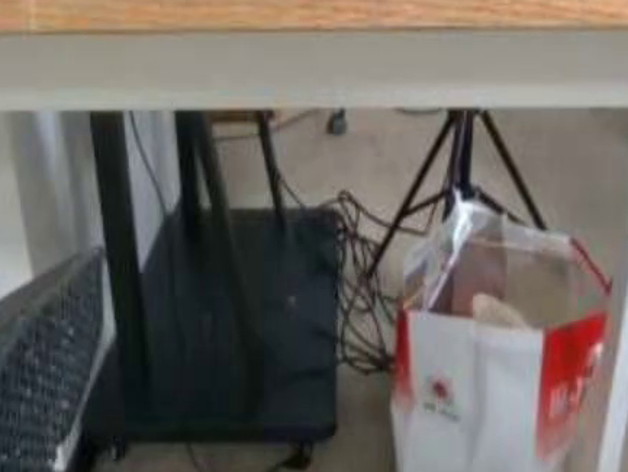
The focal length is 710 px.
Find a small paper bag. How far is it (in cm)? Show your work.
Location: (493, 398)
Opposite edges: (395, 343), (581, 405)
Span in pixels = √((581 − 395)² + (405 − 343)²) = 196 px
True span ≈ 27.7 cm
Distance = focal length × true span ÷ span in pixels = 710 × 27.7 ÷ 196 = 100.3 cm
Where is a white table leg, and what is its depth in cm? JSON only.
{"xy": [624, 326], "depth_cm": 94.4}
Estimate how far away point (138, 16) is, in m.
0.219
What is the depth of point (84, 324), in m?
0.108
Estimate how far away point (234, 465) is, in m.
1.204
